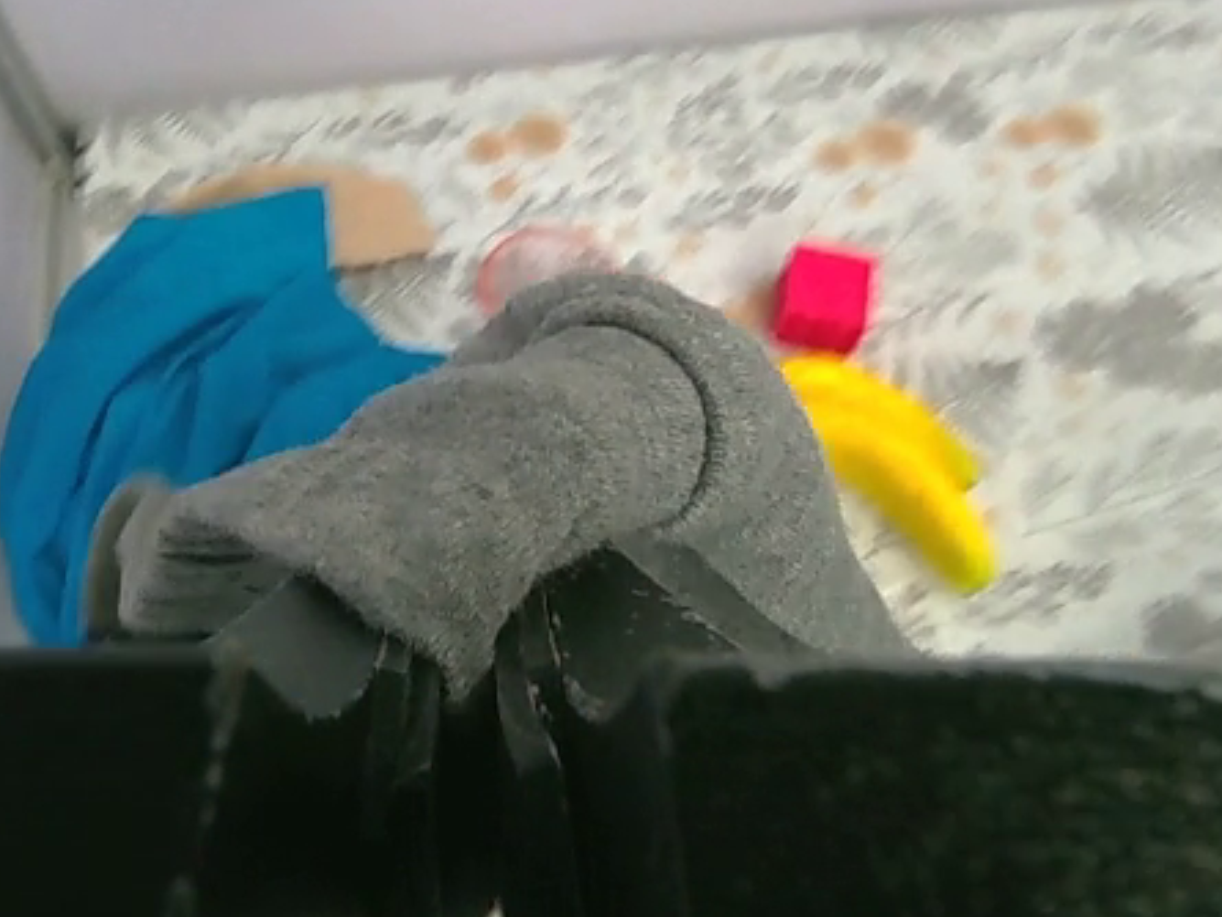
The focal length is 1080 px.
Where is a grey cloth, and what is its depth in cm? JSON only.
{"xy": [608, 413], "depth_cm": 10.9}
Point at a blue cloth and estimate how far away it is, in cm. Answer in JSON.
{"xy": [204, 347], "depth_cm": 60.8}
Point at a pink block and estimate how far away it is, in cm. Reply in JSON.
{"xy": [822, 311], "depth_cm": 67.4}
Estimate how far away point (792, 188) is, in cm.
77.8
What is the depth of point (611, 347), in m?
0.123
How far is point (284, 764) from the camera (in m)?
0.044
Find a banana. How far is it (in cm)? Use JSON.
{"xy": [882, 468], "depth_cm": 61.8}
